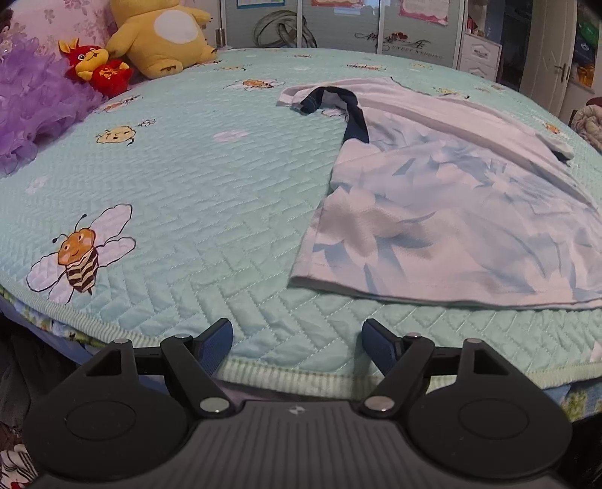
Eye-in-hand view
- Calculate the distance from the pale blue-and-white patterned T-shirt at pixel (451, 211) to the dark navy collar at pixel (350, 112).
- Straight-line distance, the pale blue-and-white patterned T-shirt at pixel (451, 211) to the dark navy collar at pixel (350, 112): 25 cm.
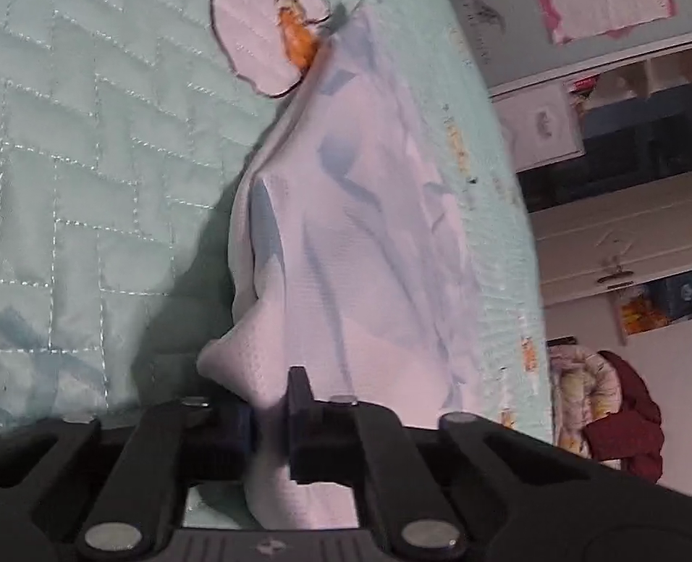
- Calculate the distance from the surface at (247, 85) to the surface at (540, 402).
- Straight-line distance, the surface at (247, 85) to the surface at (540, 402): 98 cm.
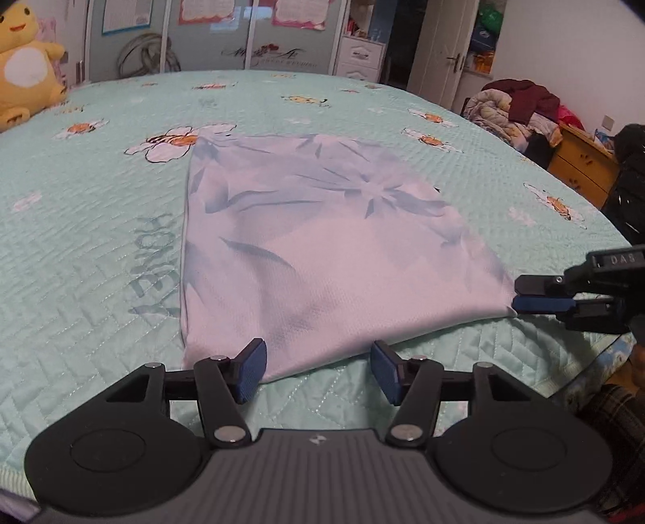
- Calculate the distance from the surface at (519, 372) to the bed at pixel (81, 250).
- Straight-line distance, the surface at (519, 372) to the bed at pixel (81, 250): 34 cm.
